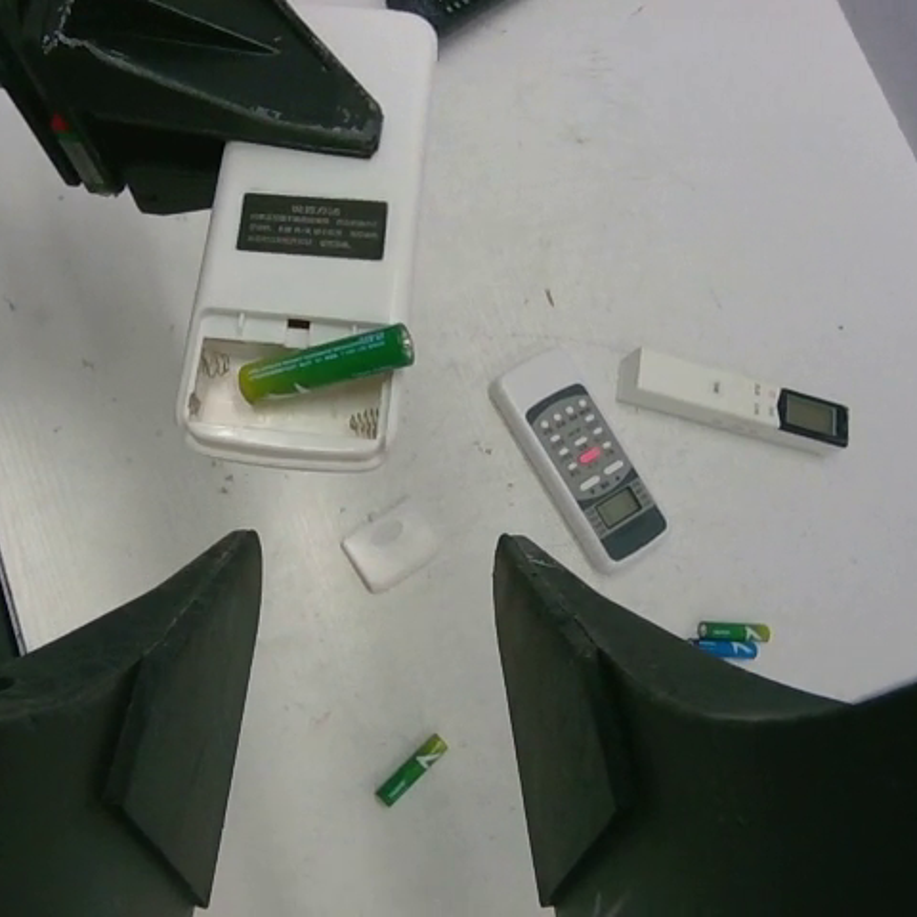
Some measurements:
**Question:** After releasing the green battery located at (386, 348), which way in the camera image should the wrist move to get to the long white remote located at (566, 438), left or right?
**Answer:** right

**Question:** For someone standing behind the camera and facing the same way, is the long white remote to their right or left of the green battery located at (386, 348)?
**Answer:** right

